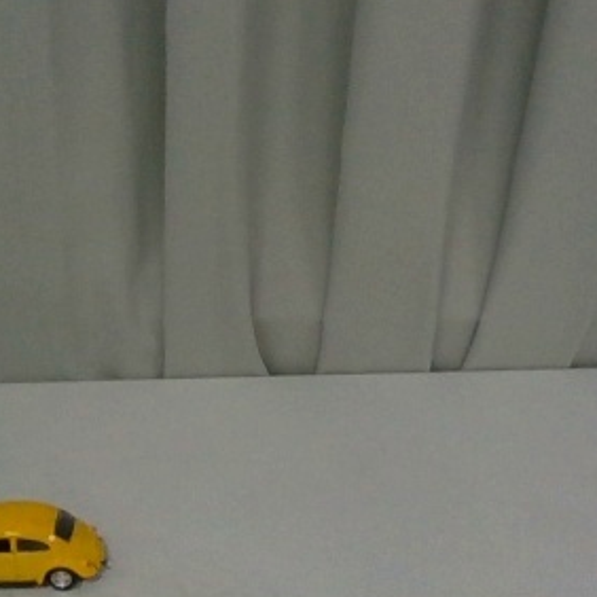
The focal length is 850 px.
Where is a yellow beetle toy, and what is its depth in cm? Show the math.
Position in the image: (13, 551)
Edge pixels: (12, 502), (14, 585)
Apparent span = √((14 - 12)² + (585 - 502)²) = 83 px
Actual span ≈ 4.7 cm
Depth = focal length · actual span / apparent span = 850 · 4.7 / 83 = 48.1 cm
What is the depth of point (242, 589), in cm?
48.7
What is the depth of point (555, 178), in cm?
58.6
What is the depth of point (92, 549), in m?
0.477
